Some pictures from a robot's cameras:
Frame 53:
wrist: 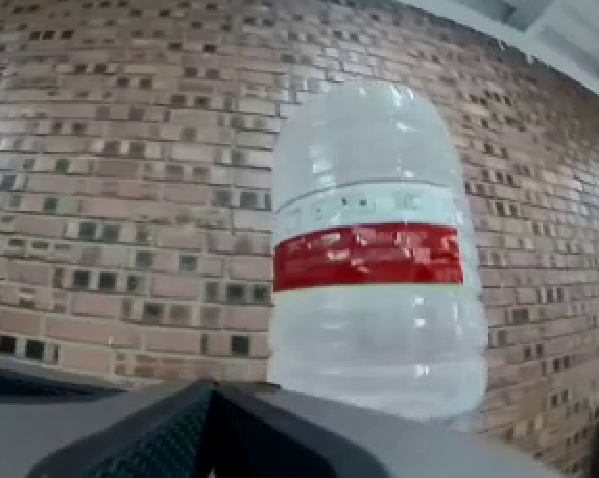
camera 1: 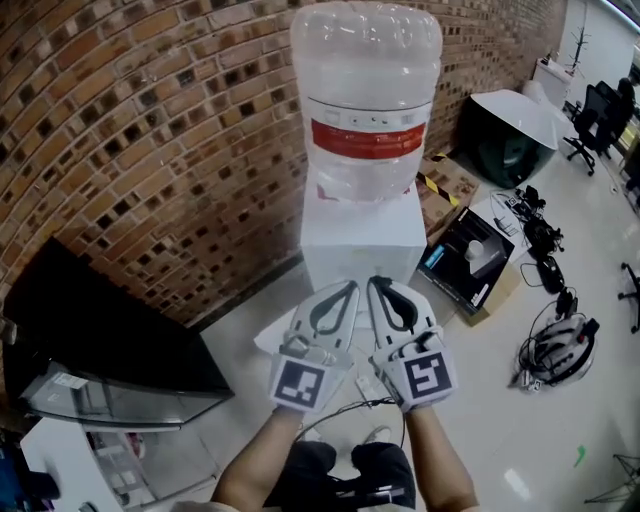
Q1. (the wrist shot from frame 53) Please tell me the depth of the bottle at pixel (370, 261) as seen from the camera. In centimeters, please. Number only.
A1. 27.8

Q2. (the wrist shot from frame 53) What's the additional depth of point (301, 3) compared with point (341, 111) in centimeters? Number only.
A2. 75.3

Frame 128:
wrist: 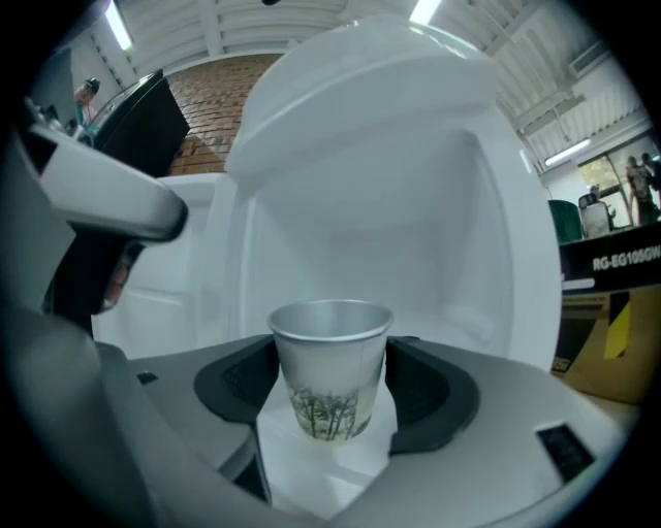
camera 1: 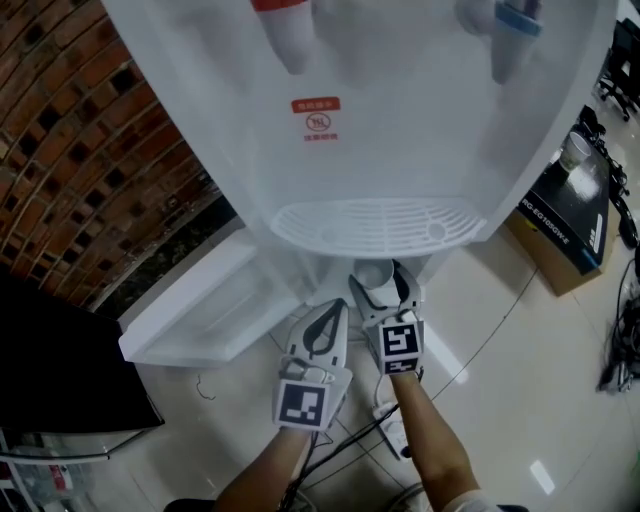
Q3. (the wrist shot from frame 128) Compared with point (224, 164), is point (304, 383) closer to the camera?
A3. yes

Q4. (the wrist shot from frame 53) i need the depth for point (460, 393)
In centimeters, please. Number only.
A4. 25.9

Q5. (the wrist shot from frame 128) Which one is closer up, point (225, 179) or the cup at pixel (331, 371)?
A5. cup at pixel (331, 371)

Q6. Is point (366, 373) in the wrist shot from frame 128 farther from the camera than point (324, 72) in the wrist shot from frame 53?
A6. no

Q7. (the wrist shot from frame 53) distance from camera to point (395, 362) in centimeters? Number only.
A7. 25.4

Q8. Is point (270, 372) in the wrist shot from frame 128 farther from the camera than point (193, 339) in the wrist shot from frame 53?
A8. no

